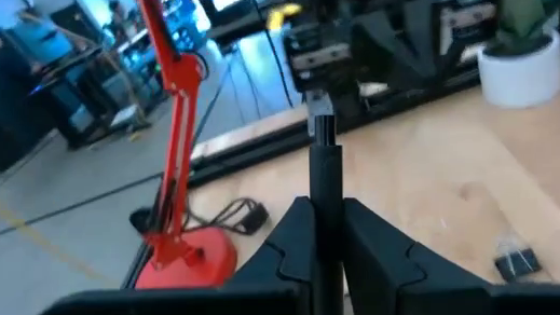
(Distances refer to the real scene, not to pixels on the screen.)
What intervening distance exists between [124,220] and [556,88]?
251.6cm

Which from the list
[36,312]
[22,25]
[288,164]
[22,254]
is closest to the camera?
[288,164]

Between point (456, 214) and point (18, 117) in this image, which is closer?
point (456, 214)

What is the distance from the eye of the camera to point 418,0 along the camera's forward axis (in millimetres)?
267

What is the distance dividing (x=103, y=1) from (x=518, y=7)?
5.033 meters

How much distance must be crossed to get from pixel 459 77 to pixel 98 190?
3.134 metres

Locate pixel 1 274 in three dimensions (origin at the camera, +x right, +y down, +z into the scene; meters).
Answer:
(-2.000, 0.842, 2.601)

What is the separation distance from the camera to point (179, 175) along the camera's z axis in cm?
43.2

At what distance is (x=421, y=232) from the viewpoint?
379 mm

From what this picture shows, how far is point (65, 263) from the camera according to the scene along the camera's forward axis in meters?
2.341

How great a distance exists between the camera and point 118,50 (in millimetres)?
3961

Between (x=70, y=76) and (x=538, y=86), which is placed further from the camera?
(x=70, y=76)

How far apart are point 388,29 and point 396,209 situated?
23.3cm

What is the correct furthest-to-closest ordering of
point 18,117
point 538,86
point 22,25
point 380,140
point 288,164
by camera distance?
point 18,117
point 22,25
point 288,164
point 380,140
point 538,86

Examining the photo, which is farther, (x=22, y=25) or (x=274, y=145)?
(x=22, y=25)

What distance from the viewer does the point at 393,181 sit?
0.455 metres

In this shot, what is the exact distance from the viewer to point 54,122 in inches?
164.19

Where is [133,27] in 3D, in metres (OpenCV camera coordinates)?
(-1.759, -1.564, 4.218)

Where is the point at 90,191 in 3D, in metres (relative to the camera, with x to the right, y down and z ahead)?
(-1.652, 0.295, 3.112)

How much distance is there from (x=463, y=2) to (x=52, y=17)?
4705mm

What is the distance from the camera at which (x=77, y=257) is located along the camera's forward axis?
233.4cm

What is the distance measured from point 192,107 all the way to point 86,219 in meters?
2.714

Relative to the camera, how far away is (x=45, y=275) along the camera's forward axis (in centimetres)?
232.7
